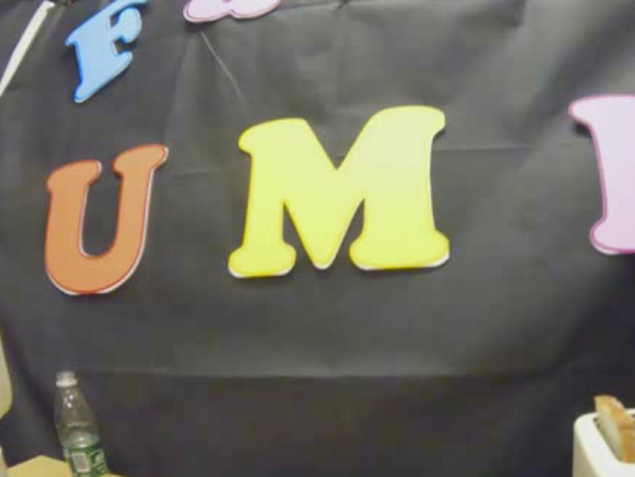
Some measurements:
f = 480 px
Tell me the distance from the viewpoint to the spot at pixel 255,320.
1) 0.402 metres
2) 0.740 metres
2)
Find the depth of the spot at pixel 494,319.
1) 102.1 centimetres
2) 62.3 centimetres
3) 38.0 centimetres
2)
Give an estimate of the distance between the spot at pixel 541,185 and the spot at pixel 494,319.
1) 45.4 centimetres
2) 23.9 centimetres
2)
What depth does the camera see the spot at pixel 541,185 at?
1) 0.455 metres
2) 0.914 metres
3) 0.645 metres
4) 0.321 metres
3)
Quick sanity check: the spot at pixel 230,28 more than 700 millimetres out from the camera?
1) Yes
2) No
1)
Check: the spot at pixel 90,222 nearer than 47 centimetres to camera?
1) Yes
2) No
2)
